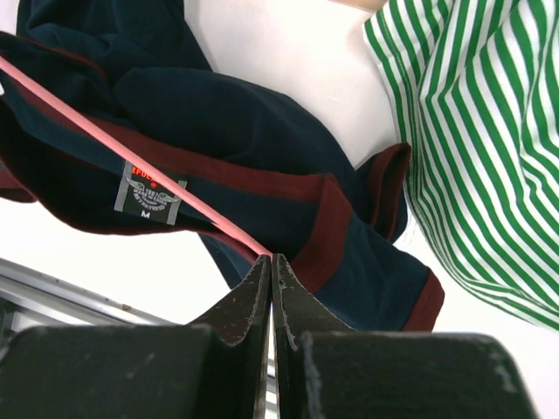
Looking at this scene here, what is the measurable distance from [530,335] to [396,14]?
27.4 cm

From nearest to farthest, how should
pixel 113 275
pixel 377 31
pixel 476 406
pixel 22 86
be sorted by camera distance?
pixel 476 406, pixel 22 86, pixel 377 31, pixel 113 275

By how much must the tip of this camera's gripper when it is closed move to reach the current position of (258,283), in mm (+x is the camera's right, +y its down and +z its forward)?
(-3, 1, -45)

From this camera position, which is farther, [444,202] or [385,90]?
[385,90]

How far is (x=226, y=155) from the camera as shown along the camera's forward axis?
23.8 centimetres

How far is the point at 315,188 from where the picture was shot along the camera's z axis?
0.212 metres

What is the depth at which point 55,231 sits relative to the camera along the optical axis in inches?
13.52

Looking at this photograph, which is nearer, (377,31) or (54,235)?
(377,31)

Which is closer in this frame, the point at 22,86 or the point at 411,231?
the point at 22,86

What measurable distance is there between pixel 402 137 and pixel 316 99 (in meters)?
0.078

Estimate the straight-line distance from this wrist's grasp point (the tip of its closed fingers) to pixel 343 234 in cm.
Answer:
6.9

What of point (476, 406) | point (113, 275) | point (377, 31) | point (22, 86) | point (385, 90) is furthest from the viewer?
point (113, 275)

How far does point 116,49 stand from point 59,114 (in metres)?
0.089

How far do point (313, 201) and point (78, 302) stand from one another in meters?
0.283

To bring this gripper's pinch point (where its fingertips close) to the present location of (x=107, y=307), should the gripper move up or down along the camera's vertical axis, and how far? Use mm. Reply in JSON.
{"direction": "down", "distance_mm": 76}

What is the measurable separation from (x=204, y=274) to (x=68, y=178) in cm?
13.9

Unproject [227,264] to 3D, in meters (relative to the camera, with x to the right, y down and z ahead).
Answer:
(-0.047, 0.047, 0.307)

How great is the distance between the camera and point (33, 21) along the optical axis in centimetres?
28.4

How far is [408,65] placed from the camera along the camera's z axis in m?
0.257

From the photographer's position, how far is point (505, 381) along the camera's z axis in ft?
0.101

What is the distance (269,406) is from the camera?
9.8cm

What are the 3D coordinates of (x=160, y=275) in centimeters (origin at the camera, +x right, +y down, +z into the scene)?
(-11.5, 6.1, 32.9)

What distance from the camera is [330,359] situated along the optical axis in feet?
0.104

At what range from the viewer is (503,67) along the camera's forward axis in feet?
0.614

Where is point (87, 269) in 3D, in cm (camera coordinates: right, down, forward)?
(-19.3, 5.7, 34.1)

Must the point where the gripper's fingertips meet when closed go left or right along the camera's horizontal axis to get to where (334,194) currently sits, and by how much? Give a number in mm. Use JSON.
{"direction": "right", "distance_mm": 37}
